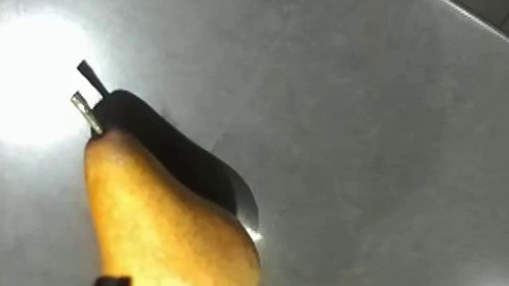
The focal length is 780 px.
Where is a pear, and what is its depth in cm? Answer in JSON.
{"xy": [175, 244], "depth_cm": 29.9}
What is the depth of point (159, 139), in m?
0.338
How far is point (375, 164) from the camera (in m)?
0.356
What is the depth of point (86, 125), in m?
0.332
